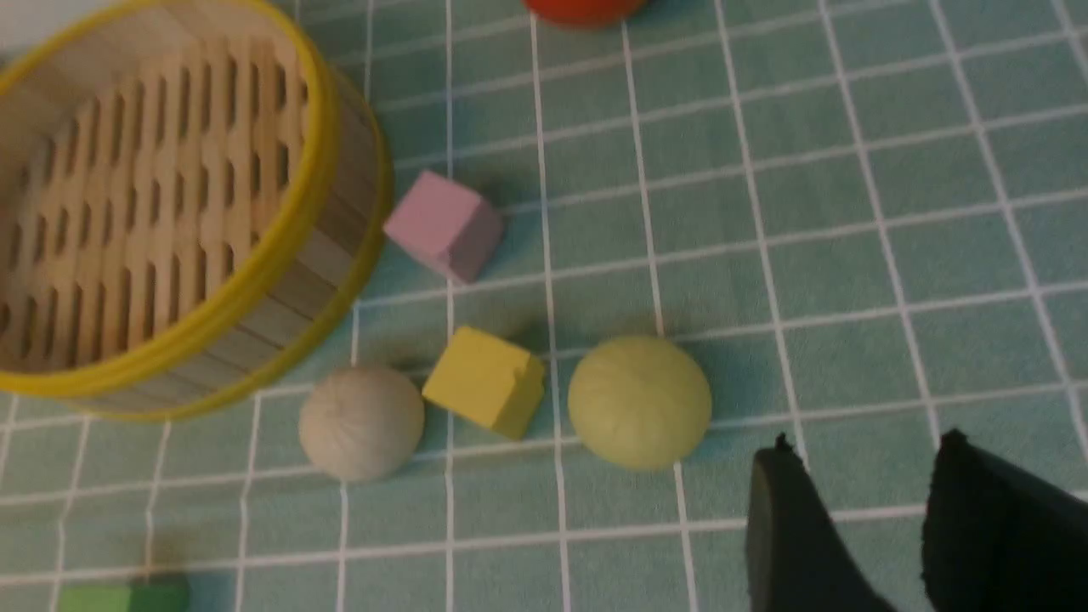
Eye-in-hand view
Q: Is the width of the yellow-green bun above 3 inches?
Options: No | Yes
A: No
Q: distance from the yellow-green bun located at x=640, y=388 to the basket located at x=198, y=175?
Options: 10 inches | 3 inches | 6 inches | 2 inches
A: 10 inches
